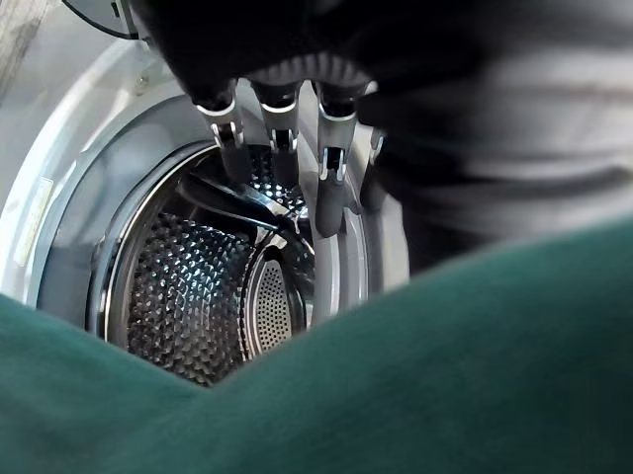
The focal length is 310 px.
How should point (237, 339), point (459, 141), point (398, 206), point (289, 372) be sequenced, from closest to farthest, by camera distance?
point (459, 141) < point (289, 372) < point (398, 206) < point (237, 339)

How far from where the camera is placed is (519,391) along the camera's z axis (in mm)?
64

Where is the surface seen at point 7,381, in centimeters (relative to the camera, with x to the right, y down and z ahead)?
(-7.6, 3.0, 7.4)

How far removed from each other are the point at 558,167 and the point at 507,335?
36 mm

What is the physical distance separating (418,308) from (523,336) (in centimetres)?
2.7

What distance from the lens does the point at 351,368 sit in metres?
0.07

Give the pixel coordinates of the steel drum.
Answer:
[197,286]

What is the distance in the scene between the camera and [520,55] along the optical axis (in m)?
0.04

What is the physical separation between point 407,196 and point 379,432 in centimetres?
5.3

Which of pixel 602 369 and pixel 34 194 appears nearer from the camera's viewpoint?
pixel 602 369

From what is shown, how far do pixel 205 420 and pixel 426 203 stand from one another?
0.248ft

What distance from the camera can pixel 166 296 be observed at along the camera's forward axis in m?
0.49

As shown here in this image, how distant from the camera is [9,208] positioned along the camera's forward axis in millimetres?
300

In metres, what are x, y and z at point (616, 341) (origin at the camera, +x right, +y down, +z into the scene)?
(0.059, 0.017, 0.062)

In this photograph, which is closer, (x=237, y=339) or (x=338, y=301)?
(x=338, y=301)

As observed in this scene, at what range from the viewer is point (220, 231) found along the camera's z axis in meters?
0.58

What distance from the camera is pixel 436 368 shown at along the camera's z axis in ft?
0.23

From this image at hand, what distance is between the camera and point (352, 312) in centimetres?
7.7
